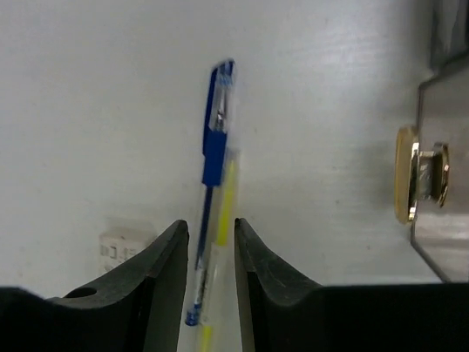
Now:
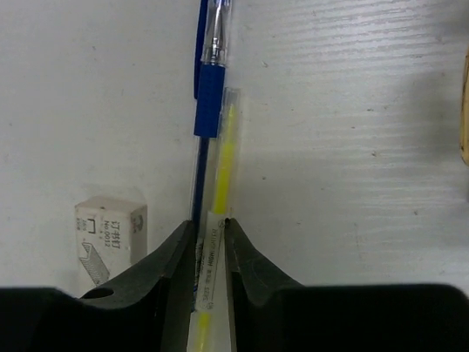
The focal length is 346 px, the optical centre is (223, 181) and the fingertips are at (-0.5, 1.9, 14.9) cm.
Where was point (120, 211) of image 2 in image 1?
[137, 241]
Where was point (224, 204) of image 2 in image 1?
[224, 237]
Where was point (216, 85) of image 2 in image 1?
[220, 145]
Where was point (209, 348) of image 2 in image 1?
out of view
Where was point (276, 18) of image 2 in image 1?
[265, 97]
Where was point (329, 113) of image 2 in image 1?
[304, 170]
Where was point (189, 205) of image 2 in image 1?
[196, 237]
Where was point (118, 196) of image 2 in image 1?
[135, 228]
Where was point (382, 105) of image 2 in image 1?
[342, 166]
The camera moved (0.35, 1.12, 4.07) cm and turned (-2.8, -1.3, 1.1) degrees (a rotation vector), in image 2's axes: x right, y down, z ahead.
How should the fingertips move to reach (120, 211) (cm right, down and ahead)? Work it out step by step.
Same point in image 1: (137, 241)
Lens distortion: small
With the camera's turn undone = (137, 241) rotated by (2.8, 1.3, -1.1) degrees = (147, 225)
Shift in x = 147 − 120 = 27 px
Pixels from centre = 147 − 223 = -76 px
Depth = (focal length × move right − pixels from centre × move ahead) ÷ shift = (346 × 0.35 − (-76) × 4.07) ÷ 27 = (121.1 − (-309.32)) ÷ 27 = 430.42 ÷ 27 = 15.9 cm
Right of the camera = (x − centre x) × depth ÷ focal length = (120 − 223) × 15.9 ÷ 346 = -4.7 cm
Down from the camera = (y − centre y) × depth ÷ focal length = (211 − 181) × 15.9 ÷ 346 = 1.4 cm
From the fingertips = (right, down, depth) − fingertips = (-4.7, 1.4, 15.9) − (-0.5, 1.9, 14.9) = (-4.2, -0.5, 1.0) cm
Between the fingers? maybe
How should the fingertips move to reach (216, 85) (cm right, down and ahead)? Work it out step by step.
Same point in image 1: (220, 145)
Lens distortion: small
With the camera's turn undone = (220, 145) rotated by (2.8, 1.3, -1.1) degrees = (227, 128)
Shift in y = 128 − 85 = 43 px
Pixels from centre = 128 − 181 = -53 px
Depth = (focal length × move down − pixels from centre × move ahead) ÷ shift = (346 × 1.12 − (-53) × 4.07) ÷ 43 = (387.52 − (-215.71)) ÷ 43 = 603.23 ÷ 43 = 14.0 cm
Right of the camera = (x − centre x) × depth ÷ focal length = (216 − 223) × 14.0 ÷ 346 = -0.3 cm
Down from the camera = (y − centre y) × depth ÷ focal length = (85 − 181) × 14.0 ÷ 346 = -3.9 cm
From the fingertips = (right, down, depth) − fingertips = (-0.3, -3.9, 14.0) − (-0.5, 1.9, 14.9) = (0.2, -5.8, -0.9) cm
Between the fingers? no
